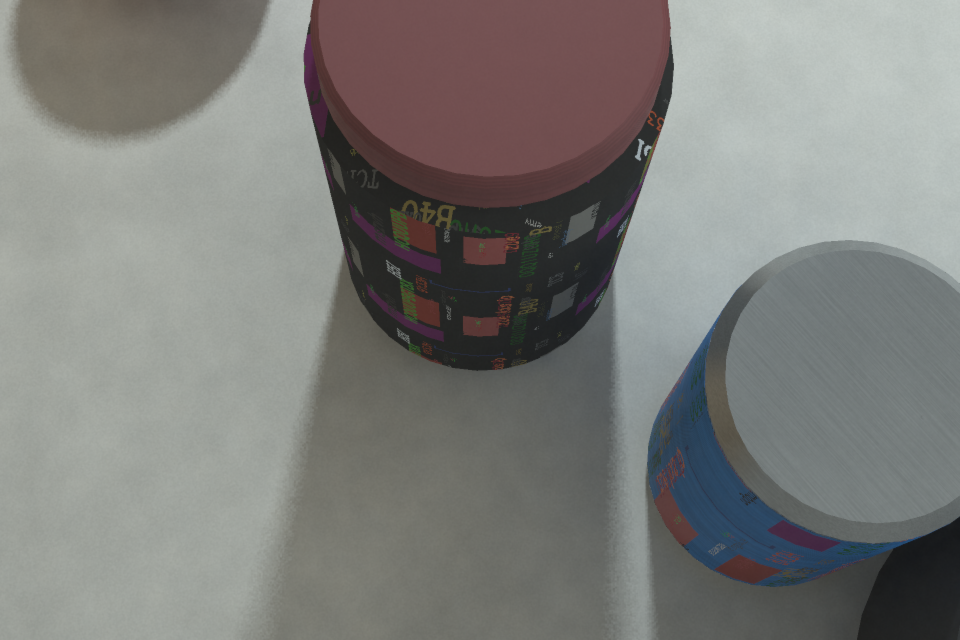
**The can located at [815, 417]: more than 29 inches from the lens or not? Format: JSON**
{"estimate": false}

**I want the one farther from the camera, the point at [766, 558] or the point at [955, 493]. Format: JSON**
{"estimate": "point at [766, 558]"}

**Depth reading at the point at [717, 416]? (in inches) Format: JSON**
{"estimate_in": 12.3}

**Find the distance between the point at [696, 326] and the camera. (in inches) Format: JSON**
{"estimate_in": 16.9}

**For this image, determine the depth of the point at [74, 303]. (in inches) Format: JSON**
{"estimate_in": 16.9}

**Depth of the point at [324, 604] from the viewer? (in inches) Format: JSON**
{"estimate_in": 15.9}

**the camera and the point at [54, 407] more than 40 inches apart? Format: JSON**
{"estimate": false}

